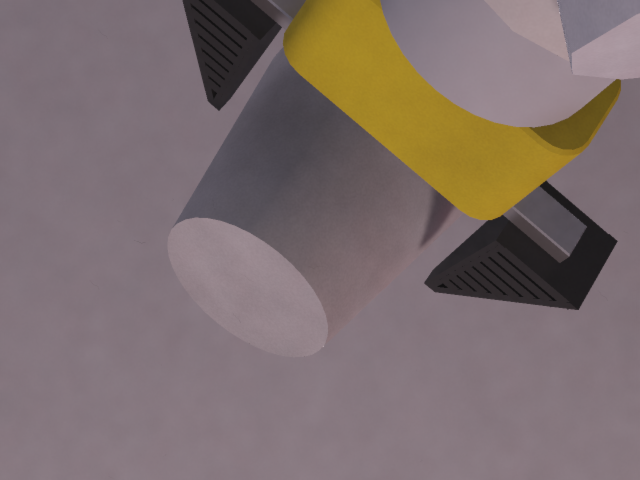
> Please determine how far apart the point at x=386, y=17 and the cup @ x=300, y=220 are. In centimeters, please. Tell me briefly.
9.4 centimetres
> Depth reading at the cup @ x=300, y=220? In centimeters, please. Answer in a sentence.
I'd estimate 37.4 centimetres.
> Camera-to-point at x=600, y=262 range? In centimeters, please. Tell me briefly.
Roughly 36.4 centimetres.
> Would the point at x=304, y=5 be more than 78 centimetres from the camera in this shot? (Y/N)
N
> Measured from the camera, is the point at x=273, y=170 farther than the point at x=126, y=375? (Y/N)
N
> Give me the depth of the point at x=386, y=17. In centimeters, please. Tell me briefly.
Approximately 29.7 centimetres.
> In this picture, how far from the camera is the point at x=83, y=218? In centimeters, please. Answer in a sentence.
It's 122.2 centimetres away.
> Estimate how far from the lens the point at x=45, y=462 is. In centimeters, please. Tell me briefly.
Depth: 120.6 centimetres.
